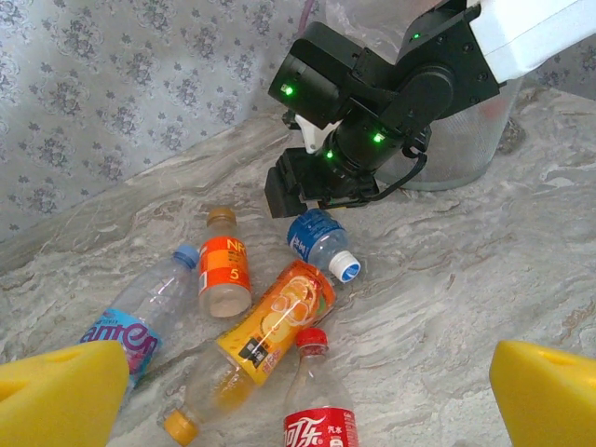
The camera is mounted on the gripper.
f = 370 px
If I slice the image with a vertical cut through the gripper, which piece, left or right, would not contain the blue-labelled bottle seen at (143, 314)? right
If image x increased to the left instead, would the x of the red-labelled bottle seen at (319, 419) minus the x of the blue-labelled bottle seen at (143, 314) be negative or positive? negative
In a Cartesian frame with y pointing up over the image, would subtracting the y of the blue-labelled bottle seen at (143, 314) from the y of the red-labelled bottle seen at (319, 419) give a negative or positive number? negative
